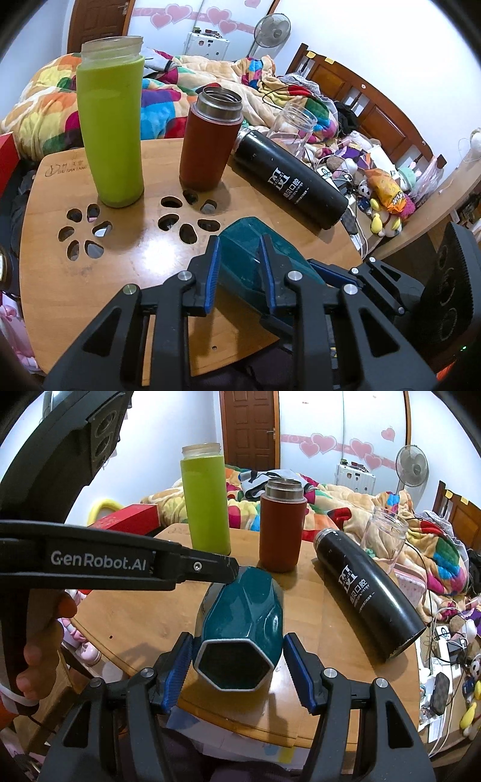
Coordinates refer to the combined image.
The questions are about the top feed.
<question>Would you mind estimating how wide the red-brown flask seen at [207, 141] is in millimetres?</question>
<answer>57 mm</answer>
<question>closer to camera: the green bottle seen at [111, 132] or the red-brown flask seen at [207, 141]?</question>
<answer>the green bottle</answer>
